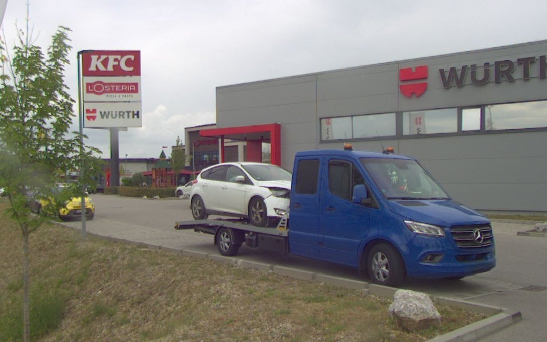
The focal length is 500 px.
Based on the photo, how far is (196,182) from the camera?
13029 millimetres

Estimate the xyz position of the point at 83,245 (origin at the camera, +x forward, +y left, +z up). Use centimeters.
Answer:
(1432, 568, -214)

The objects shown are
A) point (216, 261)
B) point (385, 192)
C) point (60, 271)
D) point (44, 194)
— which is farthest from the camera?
point (60, 271)

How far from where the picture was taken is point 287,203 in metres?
10.4

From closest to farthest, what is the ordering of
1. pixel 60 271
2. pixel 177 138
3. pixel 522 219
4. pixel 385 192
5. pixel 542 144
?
pixel 385 192 → pixel 60 271 → pixel 522 219 → pixel 542 144 → pixel 177 138

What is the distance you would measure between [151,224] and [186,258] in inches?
344

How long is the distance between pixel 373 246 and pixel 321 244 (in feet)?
3.54

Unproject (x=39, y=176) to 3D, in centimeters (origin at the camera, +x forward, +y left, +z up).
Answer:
(778, 382, -8)

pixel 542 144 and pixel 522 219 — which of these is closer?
pixel 522 219

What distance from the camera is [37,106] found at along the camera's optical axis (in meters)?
6.95

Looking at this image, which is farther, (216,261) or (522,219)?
(522,219)

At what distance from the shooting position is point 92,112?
220 feet

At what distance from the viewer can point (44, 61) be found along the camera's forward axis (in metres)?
7.42

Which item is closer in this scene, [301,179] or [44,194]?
[44,194]

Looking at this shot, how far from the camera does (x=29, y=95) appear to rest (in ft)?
23.2

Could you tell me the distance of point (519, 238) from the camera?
536 inches

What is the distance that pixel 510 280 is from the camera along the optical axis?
896cm

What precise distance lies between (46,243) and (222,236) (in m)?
7.73

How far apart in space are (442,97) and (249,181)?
14274 millimetres

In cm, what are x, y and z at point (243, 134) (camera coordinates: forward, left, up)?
(2951, 183, 207)

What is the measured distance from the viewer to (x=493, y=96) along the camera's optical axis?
21.9 meters

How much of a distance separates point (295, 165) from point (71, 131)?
4235mm

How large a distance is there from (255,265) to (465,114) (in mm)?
15725
